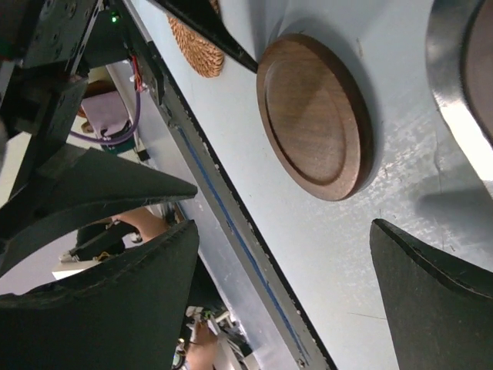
In the photo, the dark brown coaster at x=310, y=100 is found to the right of the gripper.
